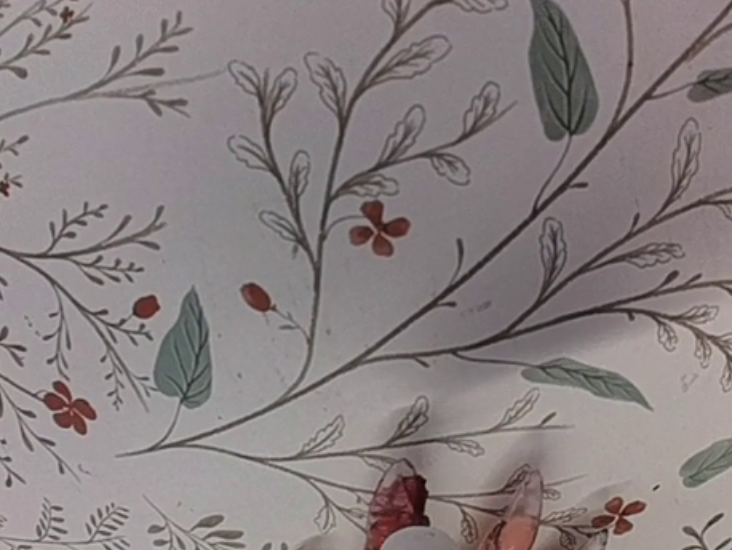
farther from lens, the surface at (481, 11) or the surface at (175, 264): the surface at (175, 264)
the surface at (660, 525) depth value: 12.9 cm
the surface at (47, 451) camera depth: 15.3 cm
